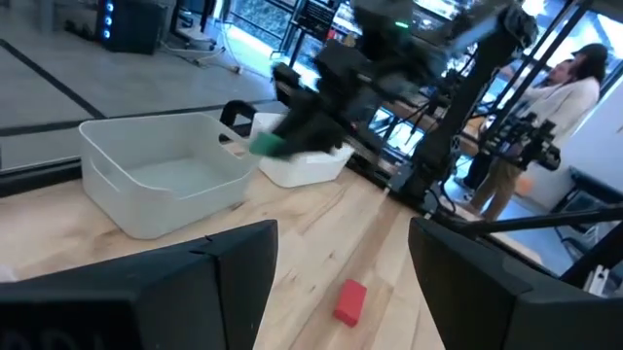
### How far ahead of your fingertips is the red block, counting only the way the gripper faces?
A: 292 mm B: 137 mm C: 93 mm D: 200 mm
D

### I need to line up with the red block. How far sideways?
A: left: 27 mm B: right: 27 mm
B

